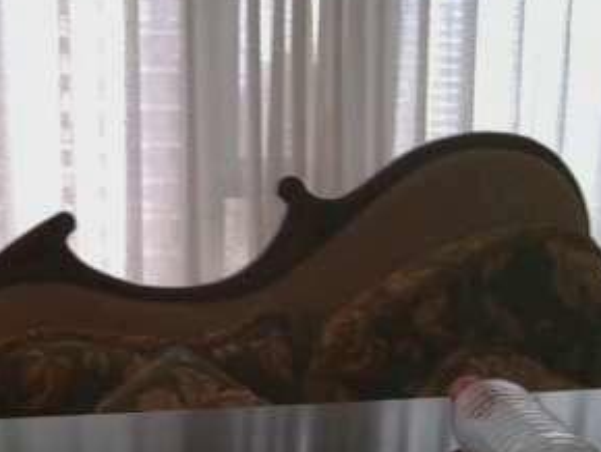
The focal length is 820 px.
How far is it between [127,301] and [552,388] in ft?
3.012

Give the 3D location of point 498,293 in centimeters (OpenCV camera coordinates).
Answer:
(42.1, 15.0, 186.4)

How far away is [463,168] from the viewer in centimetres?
209.6

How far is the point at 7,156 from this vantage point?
2312 mm

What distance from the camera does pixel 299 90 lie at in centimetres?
260.2

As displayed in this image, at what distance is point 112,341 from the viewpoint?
167.6 centimetres

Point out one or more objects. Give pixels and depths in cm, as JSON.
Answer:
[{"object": "bottle", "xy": [533, 450], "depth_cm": 49.5}]

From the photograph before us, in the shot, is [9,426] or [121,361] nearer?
[9,426]

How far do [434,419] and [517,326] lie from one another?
1.210m

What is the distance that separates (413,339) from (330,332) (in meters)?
0.175

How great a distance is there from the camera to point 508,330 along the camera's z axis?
72.78 inches

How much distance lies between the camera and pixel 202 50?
8.163 feet

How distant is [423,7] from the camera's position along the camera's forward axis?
272.5cm

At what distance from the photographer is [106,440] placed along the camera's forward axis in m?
0.608

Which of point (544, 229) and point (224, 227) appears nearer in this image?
point (544, 229)

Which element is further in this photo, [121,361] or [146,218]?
[146,218]

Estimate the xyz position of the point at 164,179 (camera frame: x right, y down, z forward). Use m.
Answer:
(-0.415, -0.142, 2.475)

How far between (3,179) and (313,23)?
1.055 meters
